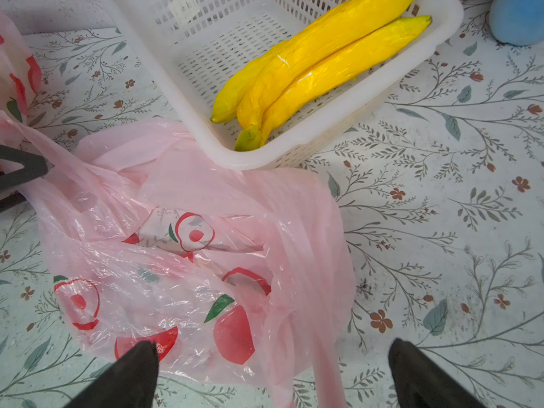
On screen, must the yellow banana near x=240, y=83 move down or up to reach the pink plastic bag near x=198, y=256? Down
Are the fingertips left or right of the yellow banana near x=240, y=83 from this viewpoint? Right
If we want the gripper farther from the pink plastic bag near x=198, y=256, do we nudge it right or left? Right
